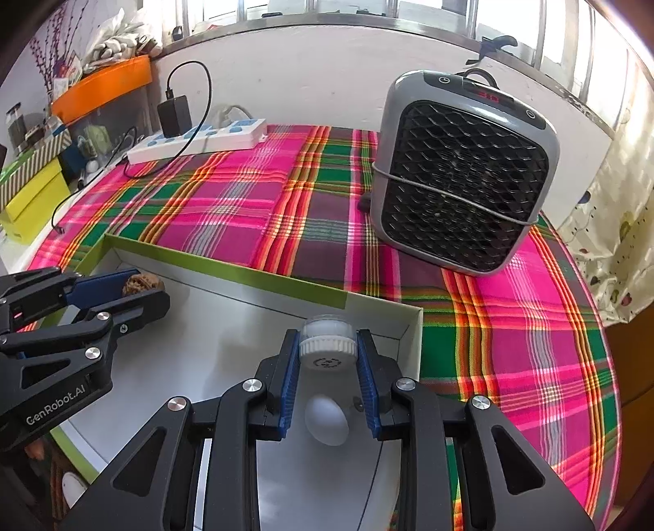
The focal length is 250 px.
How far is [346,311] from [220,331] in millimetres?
76

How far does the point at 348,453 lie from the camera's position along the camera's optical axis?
0.100 meters

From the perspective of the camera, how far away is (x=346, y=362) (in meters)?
0.107

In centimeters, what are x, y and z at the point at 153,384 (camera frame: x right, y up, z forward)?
(-10.3, -6.6, 11.3)

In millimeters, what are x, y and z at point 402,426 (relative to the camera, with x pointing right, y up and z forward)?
(23, -45, 62)

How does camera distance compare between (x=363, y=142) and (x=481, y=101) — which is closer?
(x=481, y=101)

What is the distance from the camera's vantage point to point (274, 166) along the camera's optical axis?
0.275m

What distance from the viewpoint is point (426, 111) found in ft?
0.345

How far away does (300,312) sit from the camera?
142 mm

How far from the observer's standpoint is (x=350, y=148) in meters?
0.315

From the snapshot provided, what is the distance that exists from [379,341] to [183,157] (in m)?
0.368

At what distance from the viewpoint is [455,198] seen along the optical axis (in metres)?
0.129

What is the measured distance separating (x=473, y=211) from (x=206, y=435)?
16.9cm

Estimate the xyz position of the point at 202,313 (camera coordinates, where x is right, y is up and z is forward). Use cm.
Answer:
(-7.8, -2.5, 14.6)

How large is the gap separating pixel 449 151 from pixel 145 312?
0.188 m

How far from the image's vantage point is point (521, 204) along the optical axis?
0.110 metres

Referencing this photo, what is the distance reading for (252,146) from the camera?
308 mm

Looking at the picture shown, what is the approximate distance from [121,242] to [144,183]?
0.177m

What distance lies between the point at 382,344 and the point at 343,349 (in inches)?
1.74

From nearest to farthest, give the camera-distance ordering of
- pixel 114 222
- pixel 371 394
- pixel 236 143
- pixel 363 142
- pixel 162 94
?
pixel 371 394
pixel 114 222
pixel 236 143
pixel 363 142
pixel 162 94

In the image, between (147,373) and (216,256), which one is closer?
(147,373)

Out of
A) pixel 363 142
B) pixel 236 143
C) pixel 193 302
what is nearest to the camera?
pixel 193 302

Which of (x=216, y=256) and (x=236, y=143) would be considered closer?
(x=216, y=256)
